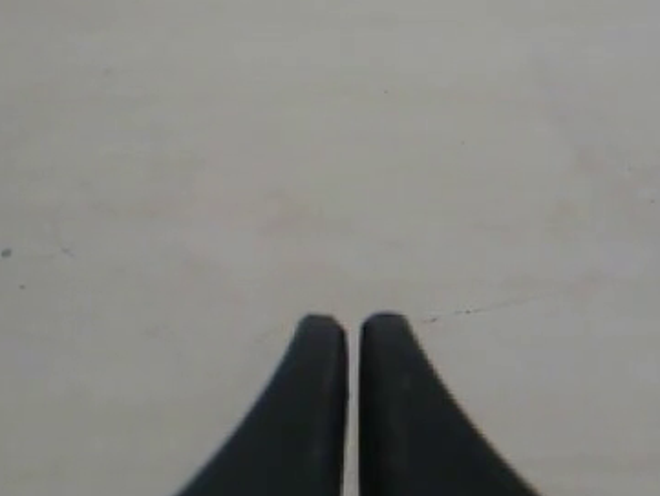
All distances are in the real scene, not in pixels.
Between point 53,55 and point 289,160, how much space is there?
0.532 feet

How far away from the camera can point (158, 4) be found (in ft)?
1.75

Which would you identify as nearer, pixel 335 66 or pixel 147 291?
pixel 147 291

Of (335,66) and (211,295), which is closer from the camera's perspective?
(211,295)

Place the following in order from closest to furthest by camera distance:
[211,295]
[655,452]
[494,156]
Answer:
[655,452] → [211,295] → [494,156]

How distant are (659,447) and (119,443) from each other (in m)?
0.17

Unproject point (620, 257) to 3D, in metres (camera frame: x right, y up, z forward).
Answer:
(0.118, -0.004, 0.366)

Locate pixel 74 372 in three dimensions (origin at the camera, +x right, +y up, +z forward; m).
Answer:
(-0.089, -0.042, 0.327)

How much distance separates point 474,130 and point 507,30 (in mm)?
107

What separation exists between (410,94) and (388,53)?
43mm

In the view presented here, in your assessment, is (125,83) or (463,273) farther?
(125,83)

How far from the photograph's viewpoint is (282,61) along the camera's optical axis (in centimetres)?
48.4

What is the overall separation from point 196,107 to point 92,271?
4.76 inches

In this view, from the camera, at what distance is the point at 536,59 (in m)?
0.48

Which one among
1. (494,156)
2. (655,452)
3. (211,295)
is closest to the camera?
(655,452)

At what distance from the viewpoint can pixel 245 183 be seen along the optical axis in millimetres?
404

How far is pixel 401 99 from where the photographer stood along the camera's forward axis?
1.489 feet

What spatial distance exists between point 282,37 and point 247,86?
0.06 metres

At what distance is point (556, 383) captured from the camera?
0.32 metres

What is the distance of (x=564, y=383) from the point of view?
1.046ft

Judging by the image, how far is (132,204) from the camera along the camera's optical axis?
39.4 centimetres

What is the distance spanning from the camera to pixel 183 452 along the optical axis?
0.989 feet

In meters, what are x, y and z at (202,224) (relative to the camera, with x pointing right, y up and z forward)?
(-0.054, 0.010, 0.384)
